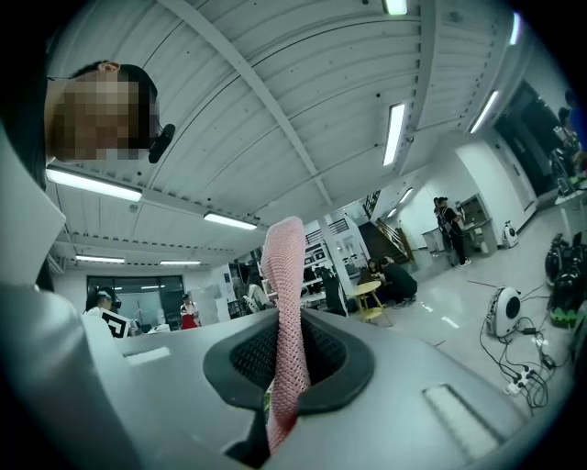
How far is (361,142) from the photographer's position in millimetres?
1953

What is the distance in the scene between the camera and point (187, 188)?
1.734 metres

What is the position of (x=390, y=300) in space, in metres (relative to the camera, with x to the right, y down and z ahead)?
(2.104, 1.339, 2.491)

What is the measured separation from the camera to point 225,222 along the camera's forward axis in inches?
90.98

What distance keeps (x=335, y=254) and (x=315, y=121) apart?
9.493 feet

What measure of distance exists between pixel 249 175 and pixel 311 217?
2245mm

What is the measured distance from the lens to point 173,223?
2.276 meters

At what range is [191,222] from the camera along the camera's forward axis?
8.212ft

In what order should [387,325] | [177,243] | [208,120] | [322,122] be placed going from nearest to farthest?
[208,120]
[322,122]
[387,325]
[177,243]

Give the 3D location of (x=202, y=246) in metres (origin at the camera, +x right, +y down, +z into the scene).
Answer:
(-2.689, 0.230, 3.684)

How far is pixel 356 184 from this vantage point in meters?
3.284

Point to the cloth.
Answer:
(284, 304)

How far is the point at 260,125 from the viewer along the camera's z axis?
1321 millimetres

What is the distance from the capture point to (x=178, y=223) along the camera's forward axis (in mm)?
2337

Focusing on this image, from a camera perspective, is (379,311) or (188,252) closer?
(379,311)

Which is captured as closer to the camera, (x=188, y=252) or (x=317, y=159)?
(x=317, y=159)

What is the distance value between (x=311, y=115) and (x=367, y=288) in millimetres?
2492

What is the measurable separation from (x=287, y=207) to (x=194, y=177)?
2.121 m
